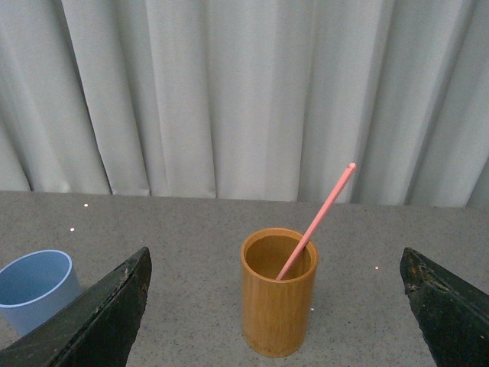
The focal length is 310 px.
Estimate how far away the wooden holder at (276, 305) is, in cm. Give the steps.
True span ≈ 7.0 cm
Edges: (242, 292), (312, 292)
Span in pixels = 312 - 242 = 70 px
Distance = focal length · true span / span in pixels = 310 · 7.0 / 70 = 31.0 cm
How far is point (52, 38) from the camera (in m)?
0.486
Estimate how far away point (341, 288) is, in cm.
43.2
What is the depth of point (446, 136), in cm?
58.5
